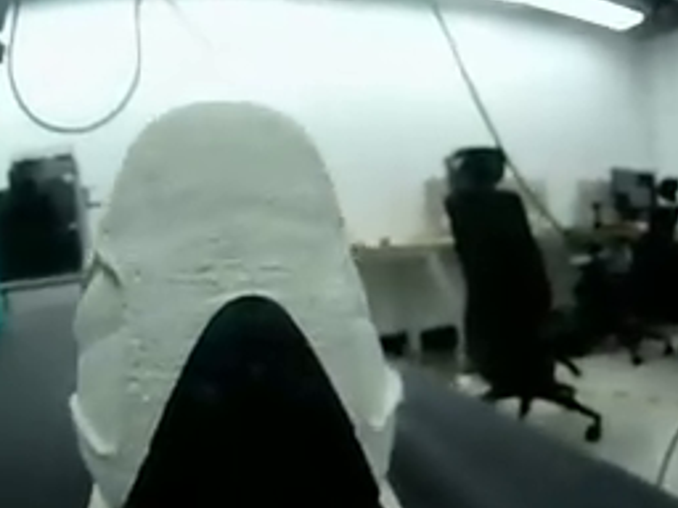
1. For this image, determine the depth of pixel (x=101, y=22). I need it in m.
2.922 meters from the camera.
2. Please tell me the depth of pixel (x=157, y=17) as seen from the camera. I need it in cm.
Depth: 302.4 centimeters.
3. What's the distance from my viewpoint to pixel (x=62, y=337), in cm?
Depth: 55.4 centimeters.
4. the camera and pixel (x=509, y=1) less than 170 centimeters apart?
nope
